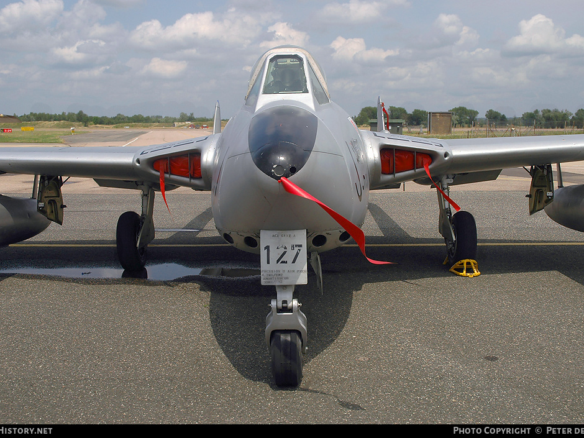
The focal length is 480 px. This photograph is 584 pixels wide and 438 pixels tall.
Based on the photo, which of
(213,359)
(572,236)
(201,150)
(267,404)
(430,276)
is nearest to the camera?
(267,404)

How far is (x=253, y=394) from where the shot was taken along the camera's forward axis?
11.8 ft

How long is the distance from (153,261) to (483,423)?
5640 millimetres

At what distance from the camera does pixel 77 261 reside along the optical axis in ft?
24.6

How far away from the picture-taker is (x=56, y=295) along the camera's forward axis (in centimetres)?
590

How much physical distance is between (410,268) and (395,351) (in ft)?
9.08

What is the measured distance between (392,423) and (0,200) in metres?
6.09

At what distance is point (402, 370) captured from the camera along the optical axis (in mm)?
3937

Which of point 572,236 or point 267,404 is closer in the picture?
point 267,404

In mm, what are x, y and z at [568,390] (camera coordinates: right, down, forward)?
(2093, 1297, 3582)

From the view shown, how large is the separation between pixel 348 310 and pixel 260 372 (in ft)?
5.41

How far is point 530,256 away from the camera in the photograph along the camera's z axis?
7493 mm

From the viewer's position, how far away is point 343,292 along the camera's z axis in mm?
5873

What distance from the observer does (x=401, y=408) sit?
133 inches

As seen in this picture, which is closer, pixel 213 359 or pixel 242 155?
pixel 242 155

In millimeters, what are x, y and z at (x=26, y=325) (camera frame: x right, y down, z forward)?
(-2773, 1116, 4998)

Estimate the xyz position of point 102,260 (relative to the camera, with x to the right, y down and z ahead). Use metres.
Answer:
(-3.02, 0.66, 7.61)

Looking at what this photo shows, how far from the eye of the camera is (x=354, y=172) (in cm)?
400

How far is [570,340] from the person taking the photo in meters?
4.48

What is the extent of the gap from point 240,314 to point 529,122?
5120 cm

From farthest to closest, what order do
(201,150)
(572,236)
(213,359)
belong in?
(572,236)
(201,150)
(213,359)

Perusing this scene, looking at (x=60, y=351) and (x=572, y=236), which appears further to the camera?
(x=572, y=236)

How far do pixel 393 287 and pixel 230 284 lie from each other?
6.87 ft
